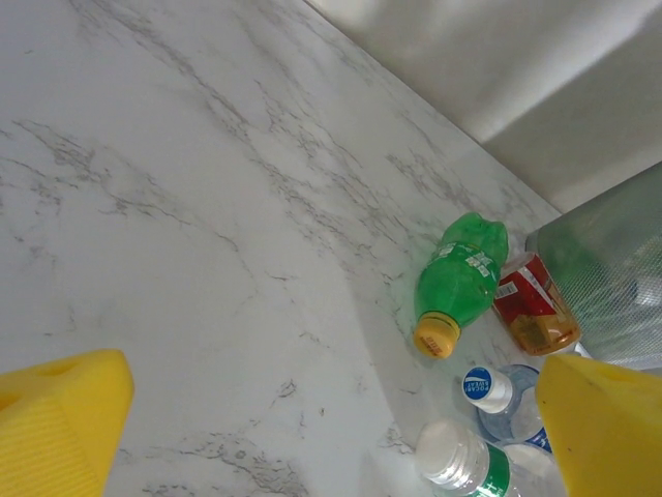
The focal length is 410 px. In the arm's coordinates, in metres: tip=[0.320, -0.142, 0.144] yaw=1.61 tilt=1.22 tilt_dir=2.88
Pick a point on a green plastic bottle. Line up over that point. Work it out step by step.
Green plastic bottle: at (456, 287)
Spot straight below the gripper: (148, 439)
Error right in the image ≈ 0.188 m
Error up in the image ≈ 0.122 m
Image right, in the arm's axes = (cos(yaw), sin(yaw)) = (cos(1.61), sin(1.61)) = (-0.039, 0.999)
Image up, in the arm's axes = (-sin(yaw), cos(yaw)) = (-0.999, -0.039)
Move = error right × image right + error up × image up = 0.188 × (-0.039, 0.999) + 0.122 × (-0.999, -0.039) = (-0.129, 0.183) m
Goal = tip + move = (0.320, -0.142) + (-0.129, 0.183) = (0.191, 0.041) m
Length of the move = √((-0.129)² + 0.183²) = 0.224 m
Lined up to begin with (within 0.02 m)? 0.224 ≥ 0.02, so no
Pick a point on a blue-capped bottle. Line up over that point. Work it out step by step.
Blue-capped bottle: at (502, 392)
Spot straight below the gripper: (148, 439)
Error right in the image ≈ 0.225 m
Error up in the image ≈ 0.048 m
Image right, in the arm's axes = (cos(yaw), sin(yaw)) = (cos(1.61), sin(1.61)) = (-0.039, 0.999)
Image up, in the arm's axes = (-sin(yaw), cos(yaw)) = (-0.999, -0.039)
Move = error right × image right + error up × image up = 0.225 × (-0.039, 0.999) + 0.048 × (-0.999, -0.039) = (-0.057, 0.223) m
Goal = tip + move = (0.320, -0.142) + (-0.057, 0.223) = (0.263, 0.081) m
Length of the move = √((-0.057)² + 0.223²) = 0.230 m
Lined up to begin with (within 0.02 m)? 0.230 ≥ 0.02, so no
